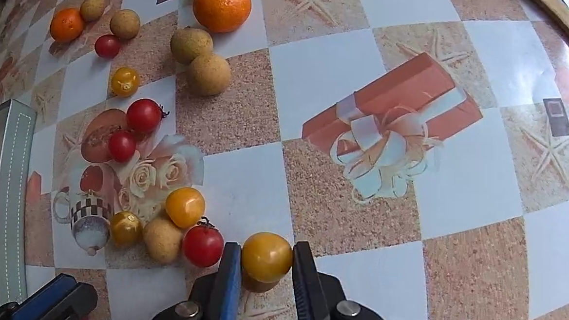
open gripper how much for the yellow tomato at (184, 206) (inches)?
approx. 0.8 inches
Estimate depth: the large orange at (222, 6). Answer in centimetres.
approx. 16.0 centimetres
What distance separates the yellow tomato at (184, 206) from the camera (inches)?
approx. 6.0 inches
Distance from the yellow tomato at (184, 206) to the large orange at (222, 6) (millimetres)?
approx. 121 millimetres
